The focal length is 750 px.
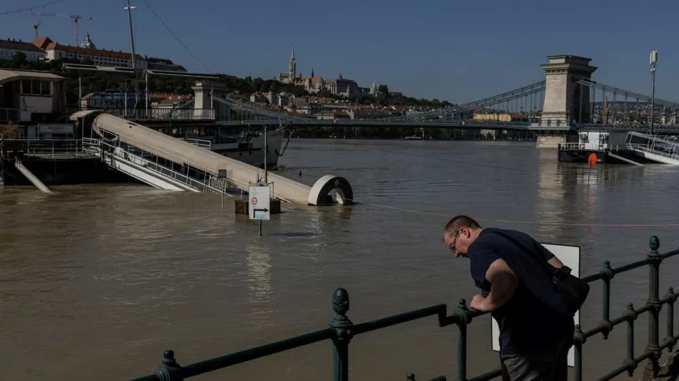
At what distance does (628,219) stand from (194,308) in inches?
699

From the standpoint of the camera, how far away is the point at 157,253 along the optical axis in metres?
17.1

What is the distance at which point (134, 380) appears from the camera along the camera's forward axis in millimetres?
2832

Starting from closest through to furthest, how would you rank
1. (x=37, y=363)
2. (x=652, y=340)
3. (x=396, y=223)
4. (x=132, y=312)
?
(x=652, y=340), (x=37, y=363), (x=132, y=312), (x=396, y=223)

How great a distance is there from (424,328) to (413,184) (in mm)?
29546

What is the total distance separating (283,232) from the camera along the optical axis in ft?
67.9

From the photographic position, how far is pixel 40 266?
50.3ft

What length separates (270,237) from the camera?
19641 millimetres

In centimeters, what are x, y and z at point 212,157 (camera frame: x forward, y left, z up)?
(3198, 546, 141)

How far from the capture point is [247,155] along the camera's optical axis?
50.3 metres

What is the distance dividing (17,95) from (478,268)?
39058 millimetres

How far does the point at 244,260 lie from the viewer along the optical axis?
53.2 feet

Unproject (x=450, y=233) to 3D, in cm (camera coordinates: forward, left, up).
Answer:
(410, -61, -24)

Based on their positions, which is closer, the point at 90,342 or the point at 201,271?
the point at 90,342

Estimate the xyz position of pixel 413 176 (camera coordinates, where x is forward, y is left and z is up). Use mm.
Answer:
(46594, -4646, 870)

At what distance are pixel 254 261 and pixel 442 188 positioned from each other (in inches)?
885

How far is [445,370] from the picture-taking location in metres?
9.01

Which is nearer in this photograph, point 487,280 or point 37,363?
point 487,280

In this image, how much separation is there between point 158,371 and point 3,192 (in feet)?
102

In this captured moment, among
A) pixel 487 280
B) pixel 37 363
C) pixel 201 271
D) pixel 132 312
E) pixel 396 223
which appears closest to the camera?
pixel 487 280

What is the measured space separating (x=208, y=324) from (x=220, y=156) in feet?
71.6

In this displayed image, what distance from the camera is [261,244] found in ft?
60.7
